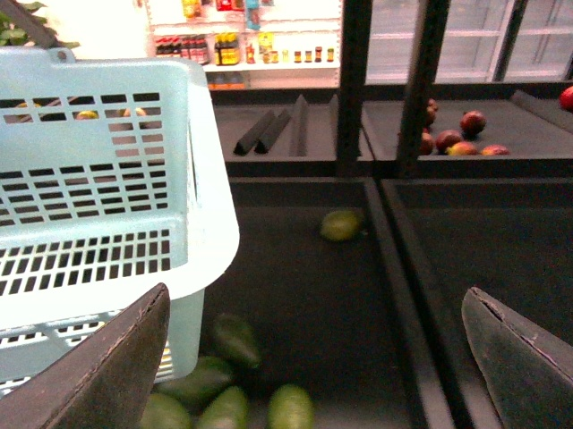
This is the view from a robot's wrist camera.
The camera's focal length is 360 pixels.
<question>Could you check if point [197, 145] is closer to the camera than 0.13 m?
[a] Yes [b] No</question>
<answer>b</answer>
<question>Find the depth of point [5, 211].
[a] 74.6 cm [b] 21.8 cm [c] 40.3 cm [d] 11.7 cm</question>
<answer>c</answer>
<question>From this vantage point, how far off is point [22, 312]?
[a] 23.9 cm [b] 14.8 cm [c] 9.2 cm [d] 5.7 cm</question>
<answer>b</answer>
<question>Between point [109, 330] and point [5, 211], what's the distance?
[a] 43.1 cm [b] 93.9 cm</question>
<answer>a</answer>
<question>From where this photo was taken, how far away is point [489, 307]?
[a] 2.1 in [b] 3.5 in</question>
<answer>b</answer>
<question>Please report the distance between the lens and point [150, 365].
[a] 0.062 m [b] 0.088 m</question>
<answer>b</answer>
